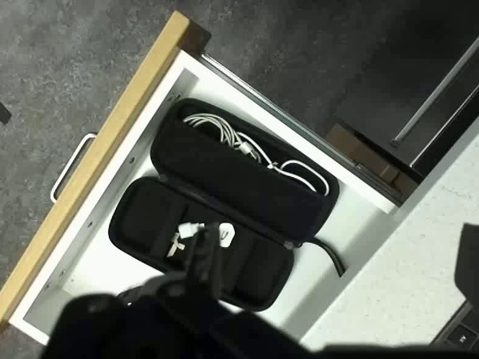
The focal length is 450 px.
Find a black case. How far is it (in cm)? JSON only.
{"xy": [214, 187], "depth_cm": 55.6}
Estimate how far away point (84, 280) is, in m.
0.607
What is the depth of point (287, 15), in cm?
121.3
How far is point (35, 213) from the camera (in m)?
1.391
